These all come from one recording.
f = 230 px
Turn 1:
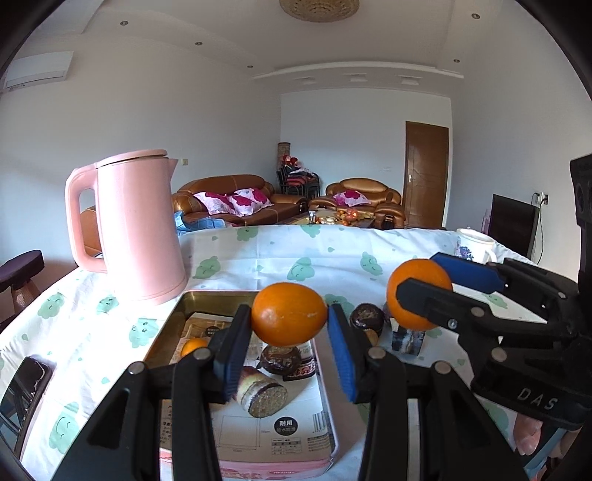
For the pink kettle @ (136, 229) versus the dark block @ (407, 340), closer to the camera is the dark block.
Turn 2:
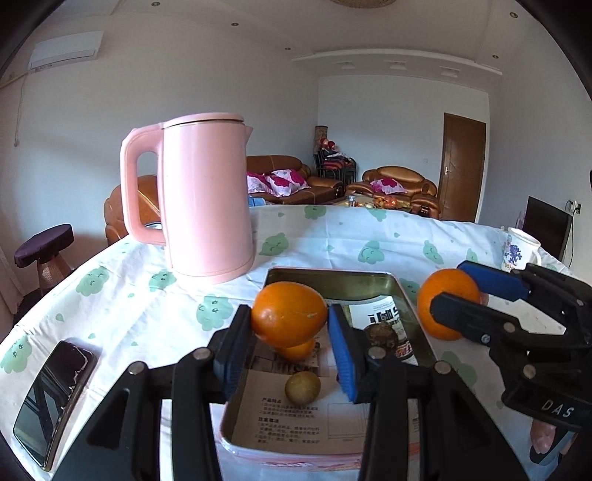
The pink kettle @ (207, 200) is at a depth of 0.3 metres.
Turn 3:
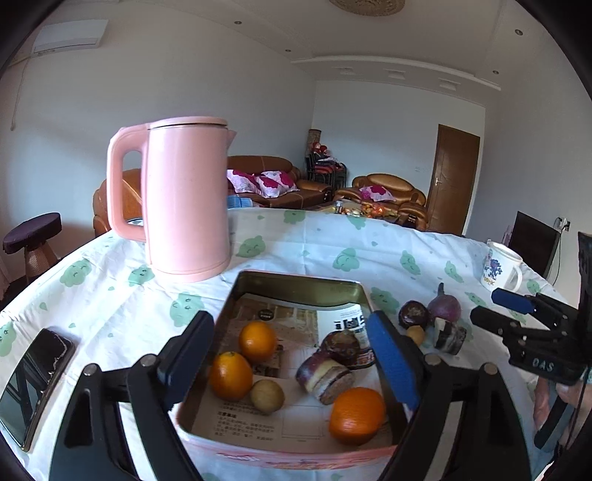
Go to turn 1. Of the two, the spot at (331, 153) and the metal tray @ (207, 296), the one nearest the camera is the metal tray @ (207, 296).
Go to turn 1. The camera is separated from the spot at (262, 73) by 3.1 metres.
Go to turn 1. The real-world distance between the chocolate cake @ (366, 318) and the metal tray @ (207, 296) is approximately 0.2 metres.
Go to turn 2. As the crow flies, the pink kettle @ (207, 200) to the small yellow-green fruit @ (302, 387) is 0.2 metres.
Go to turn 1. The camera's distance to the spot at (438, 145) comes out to 3.2 metres.
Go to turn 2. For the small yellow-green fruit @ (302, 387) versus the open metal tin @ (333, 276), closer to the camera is the small yellow-green fruit.
